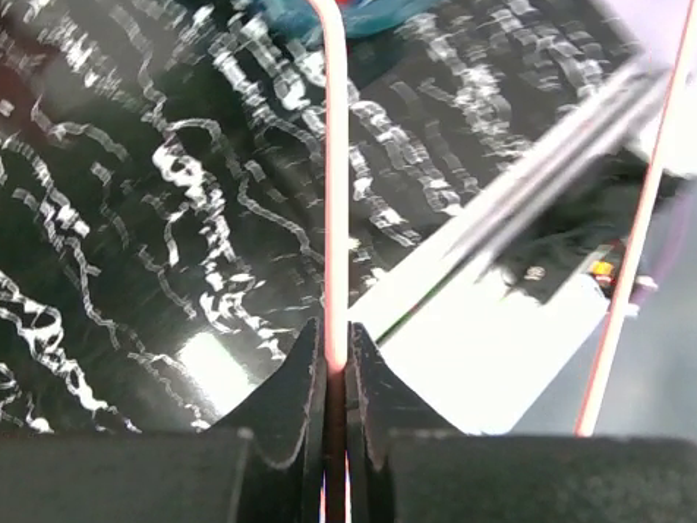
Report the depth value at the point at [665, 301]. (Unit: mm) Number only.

615

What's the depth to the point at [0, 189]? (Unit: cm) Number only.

41.5

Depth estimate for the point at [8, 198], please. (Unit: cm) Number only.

41.5

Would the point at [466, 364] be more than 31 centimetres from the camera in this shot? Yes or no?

yes

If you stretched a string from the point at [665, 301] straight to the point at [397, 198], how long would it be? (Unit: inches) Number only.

12.8

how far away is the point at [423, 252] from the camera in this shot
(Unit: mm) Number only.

526

